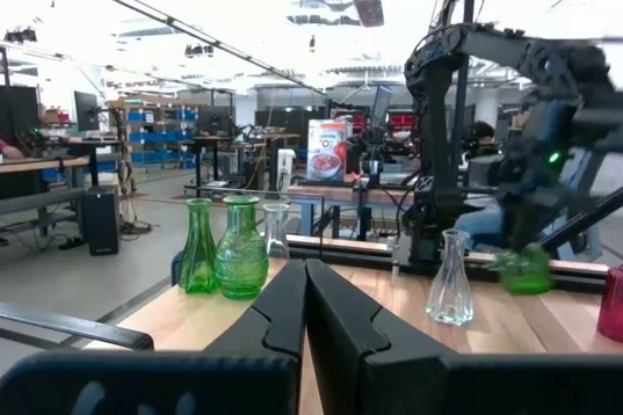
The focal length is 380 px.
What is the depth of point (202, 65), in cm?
513.3
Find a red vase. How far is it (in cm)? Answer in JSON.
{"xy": [621, 313], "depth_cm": 49.5}
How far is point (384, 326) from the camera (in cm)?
6.7
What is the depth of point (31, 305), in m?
2.477
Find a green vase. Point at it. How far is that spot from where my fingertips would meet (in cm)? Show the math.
Where the fingertips would meet: at (308, 278), depth: about 11.0 cm
Green vase: at (241, 261), depth: about 50.3 cm
Ahead = object depth - fingertip depth = 50.3 - 11.0 = 39.3 cm
Right of the fingertips: about -5.3 cm
Down from the fingertips: about 4.6 cm
Distance = sqrt(ahead^2 + right^2 + down^2) = sqrt(39.3^2 + (-5.3)^2 + 4.6^2) = 39.9 cm
